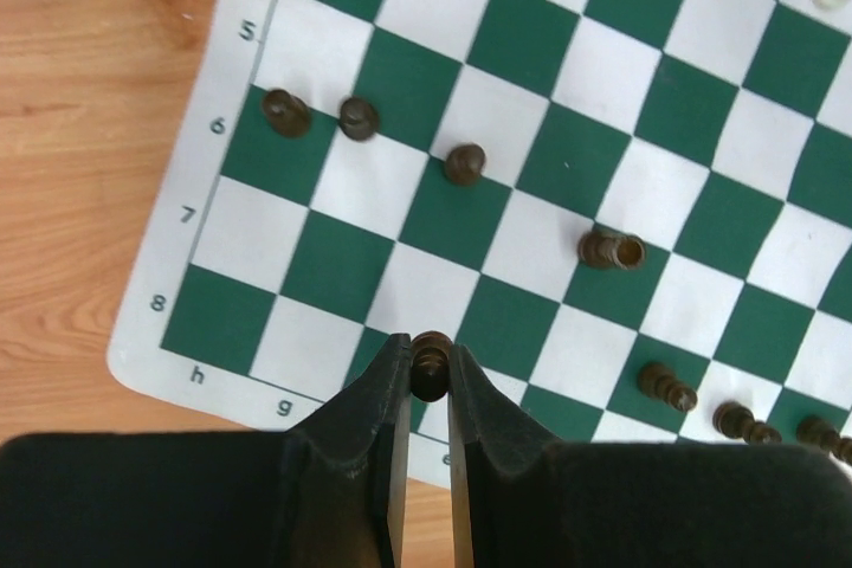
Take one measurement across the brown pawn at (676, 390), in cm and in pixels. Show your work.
True span ≈ 2.4 cm
Opposite edges: (641, 373), (696, 400)
Span in the image = √((696 - 641)² + (400 - 373)²) = 61 px
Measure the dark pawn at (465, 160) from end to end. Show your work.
True span ≈ 1.5 cm
Opposite edges: (465, 144), (465, 185)
Span in the image = 185 - 144 = 41 px
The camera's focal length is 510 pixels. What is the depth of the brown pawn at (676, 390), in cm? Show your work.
Depth = focal length · true span / span in the image = 510 · 2.4 / 61 = 20.1 cm
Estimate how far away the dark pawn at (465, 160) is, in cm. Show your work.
Depth = focal length · true span / span in the image = 510 · 1.5 / 41 = 18.7 cm
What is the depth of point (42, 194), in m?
0.196
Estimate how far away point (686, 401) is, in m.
0.200
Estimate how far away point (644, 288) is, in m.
0.218
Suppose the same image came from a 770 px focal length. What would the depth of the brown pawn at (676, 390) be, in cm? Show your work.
Depth = focal length · true span / span in the image = 770 · 2.4 / 61 = 30.3 cm
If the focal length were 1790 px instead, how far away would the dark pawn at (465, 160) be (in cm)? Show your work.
Depth = focal length · true span / span in the image = 1790 · 1.5 / 41 = 65.5 cm
